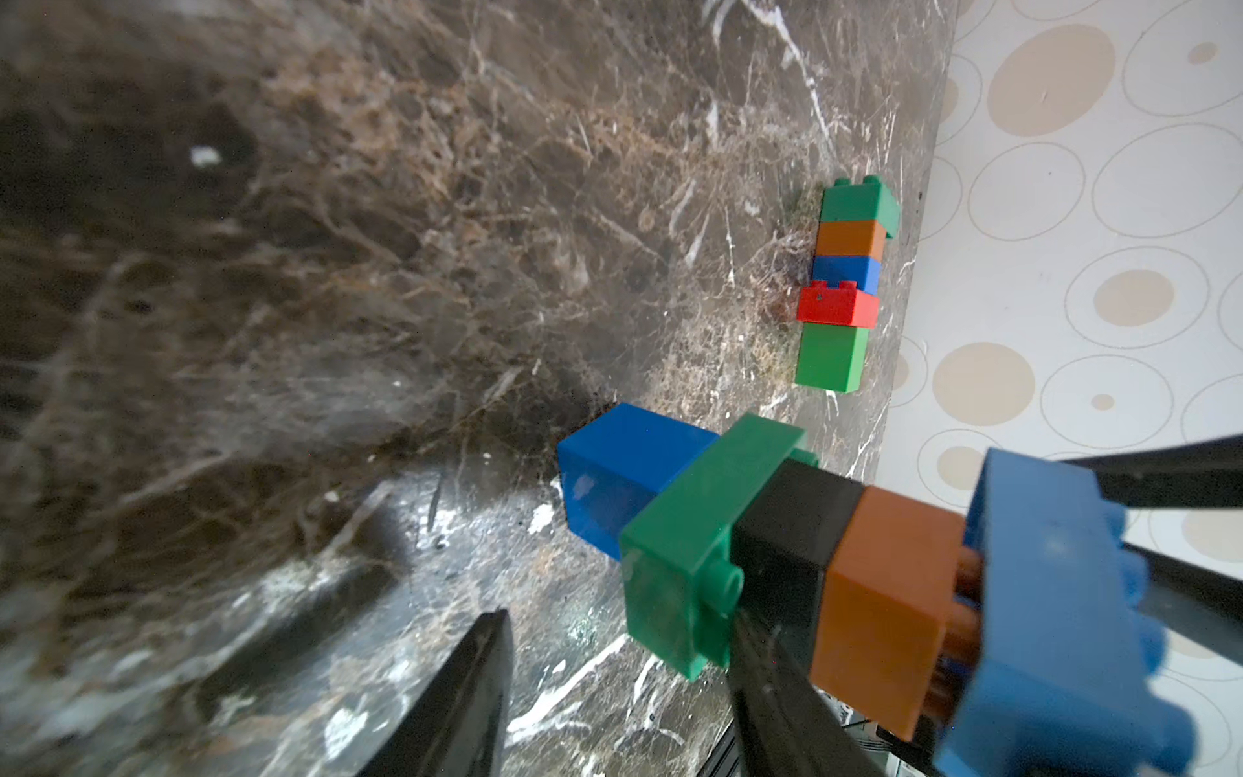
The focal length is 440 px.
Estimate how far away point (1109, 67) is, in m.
0.482
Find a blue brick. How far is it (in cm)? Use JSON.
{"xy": [623, 457], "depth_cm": 12.3}
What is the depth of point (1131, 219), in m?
0.485
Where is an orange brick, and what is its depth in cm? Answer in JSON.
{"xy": [887, 600], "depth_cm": 7.7}
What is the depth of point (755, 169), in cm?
20.0
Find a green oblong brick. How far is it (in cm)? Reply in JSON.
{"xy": [675, 540], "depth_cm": 9.3}
